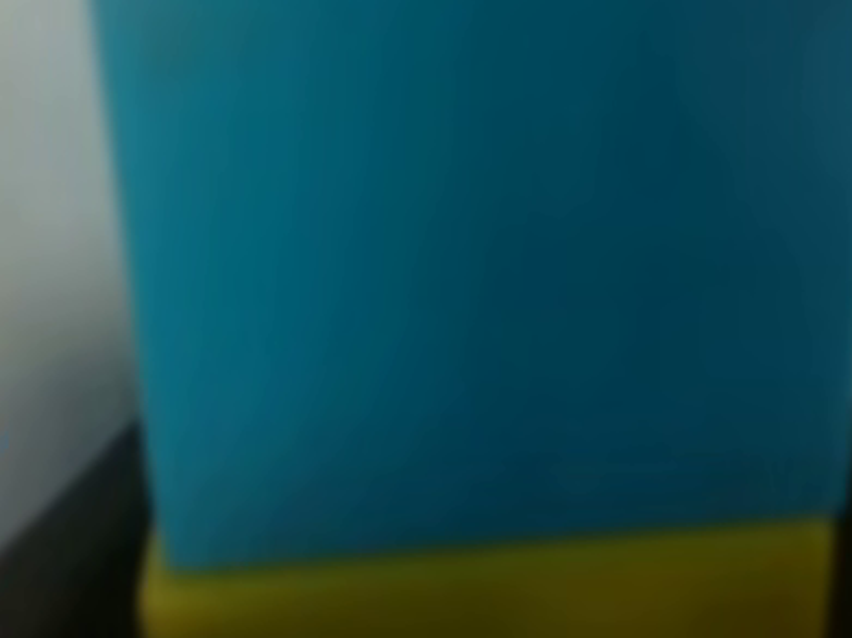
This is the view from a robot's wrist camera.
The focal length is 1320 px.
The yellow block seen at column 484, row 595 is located 25 mm from the end effector's fingertips.
